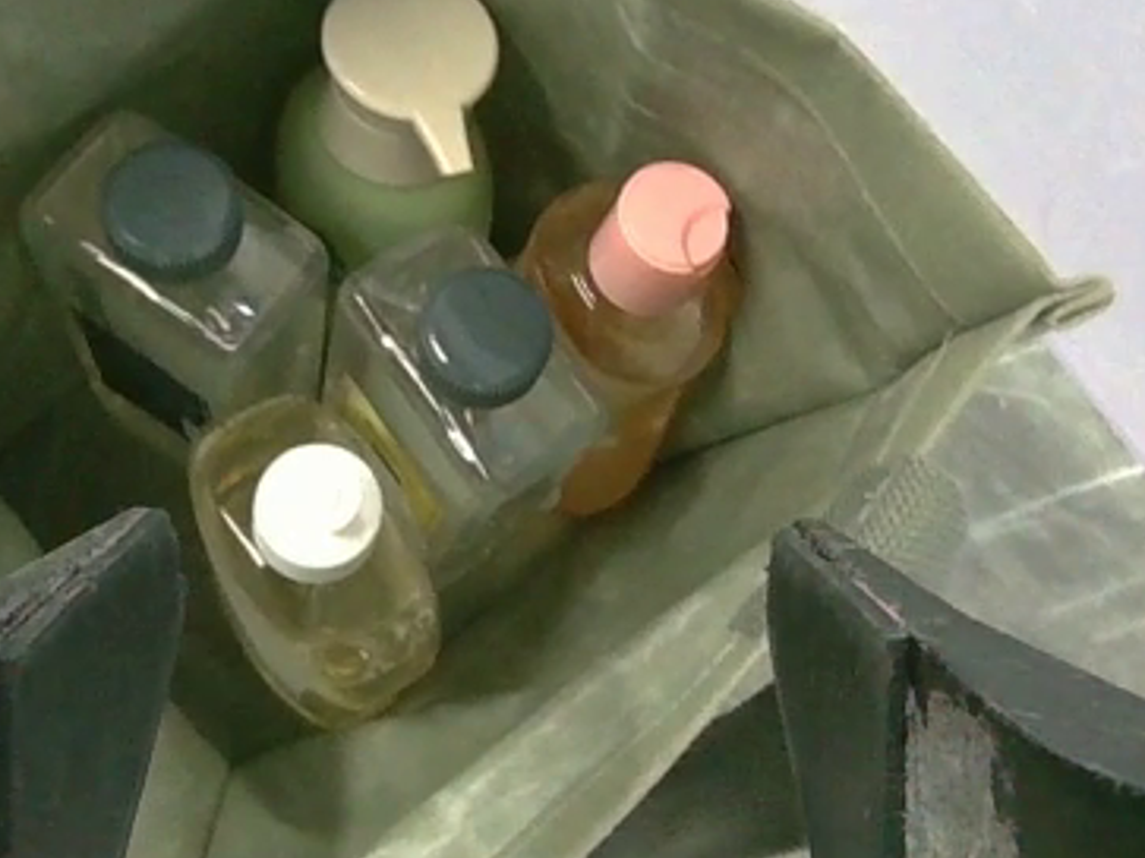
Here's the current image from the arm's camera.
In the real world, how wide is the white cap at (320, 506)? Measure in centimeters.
3.0 cm
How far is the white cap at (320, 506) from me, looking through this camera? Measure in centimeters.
28.9 cm
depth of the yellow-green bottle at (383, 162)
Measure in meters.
0.359 m
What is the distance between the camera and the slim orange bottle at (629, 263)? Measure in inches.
12.4 in
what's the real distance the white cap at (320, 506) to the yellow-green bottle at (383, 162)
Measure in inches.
4.6 in
